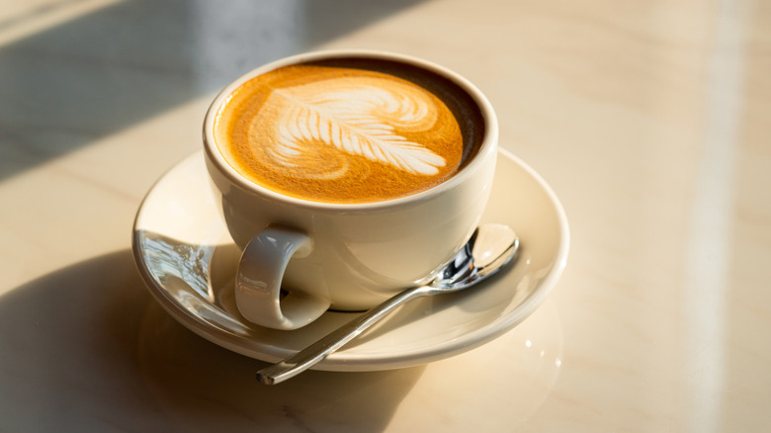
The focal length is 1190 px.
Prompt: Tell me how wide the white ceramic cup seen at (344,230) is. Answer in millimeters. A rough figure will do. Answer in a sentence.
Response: The real-world width of the white ceramic cup seen at (344,230) is close to 87 millimetres.

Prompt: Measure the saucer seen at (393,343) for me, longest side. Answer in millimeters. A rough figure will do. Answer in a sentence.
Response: The object referred to as the saucer seen at (393,343) is roughly 144 millimetres long.

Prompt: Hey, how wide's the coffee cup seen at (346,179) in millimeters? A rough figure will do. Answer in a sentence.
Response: A gripper closing on the coffee cup seen at (346,179) needs an opening of about 97 millimetres.

